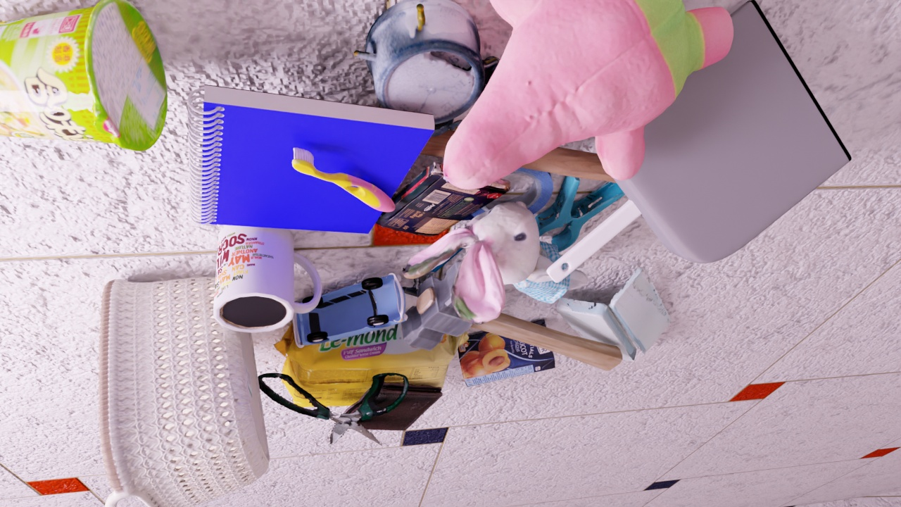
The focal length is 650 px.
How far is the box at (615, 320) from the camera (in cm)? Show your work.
Edge pixels: (572, 328), (654, 287)
True size across the view: about 12.7 cm
Apparent size = sqrt((654 - 572)^2 + (328 - 287)^2) = 92 px
Depth = focal length * true size / apparent size = 650 * 12.7 / 92 = 89.7 cm
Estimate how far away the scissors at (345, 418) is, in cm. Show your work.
Edge pixels: (259, 386), (409, 386)
True size across the view: about 18.9 cm
Apparent size = 409 - 259 = 150 px
Depth = focal length * true size / apparent size = 650 * 18.9 / 150 = 81.9 cm
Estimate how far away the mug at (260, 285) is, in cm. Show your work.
Edge pixels: (215, 280), (320, 281)
True size across the view: about 10.6 cm
Apparent size = sqrt((320 - 215)^2 + (281 - 280)^2) = 105 px
Depth = focal length * true size / apparent size = 650 * 10.6 / 105 = 65.6 cm
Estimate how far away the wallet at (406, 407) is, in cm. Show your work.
Edge pixels: (359, 422), (440, 389)
True size across the view: about 11.9 cm
Apparent size = sqrt((440 - 359)^2 + (422 - 389)^2) = 87 px
Depth = focal length * true size / apparent size = 650 * 11.9 / 87 = 88.9 cm
